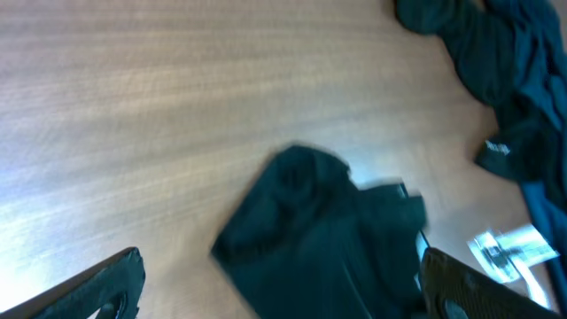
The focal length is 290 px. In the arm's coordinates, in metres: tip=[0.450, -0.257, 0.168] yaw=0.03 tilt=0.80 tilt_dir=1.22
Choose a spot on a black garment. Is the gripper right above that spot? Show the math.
Black garment: at (315, 255)
Spot straight below the gripper: (209, 248)
Gap right in the image ≈ 0.101 m
Gap up in the image ≈ -0.006 m
Image right, in the arm's axes = (cos(yaw), sin(yaw)) = (cos(0.03), sin(0.03)) = (1.000, 0.030)
Image up, in the arm's axes = (-sin(yaw), cos(yaw)) = (-0.030, 1.000)
Move = gap right × image right + gap up × image up = 0.101 × (1.000, 0.030) + (-0.006) × (-0.030, 1.000) = (0.101, -0.003) m
New position = tip + move = (0.450, -0.257) + (0.101, -0.003) = (0.551, -0.260) m
Length of the move = √(0.101² + (-0.003)²) = 0.101 m
Lined up (within 0.02 m)? 0.101 ≥ 0.02, so no
